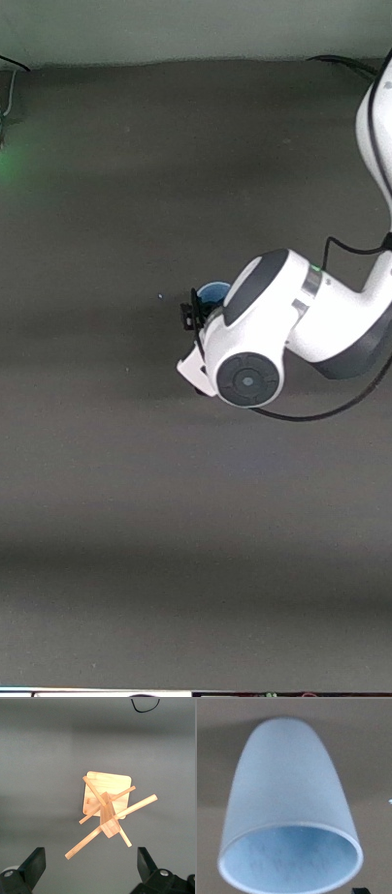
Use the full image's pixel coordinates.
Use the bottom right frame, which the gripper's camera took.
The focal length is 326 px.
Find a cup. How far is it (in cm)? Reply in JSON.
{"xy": [287, 821], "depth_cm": 15.8}
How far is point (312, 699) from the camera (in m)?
0.226
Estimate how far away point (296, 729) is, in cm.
22.3
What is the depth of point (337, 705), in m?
0.230
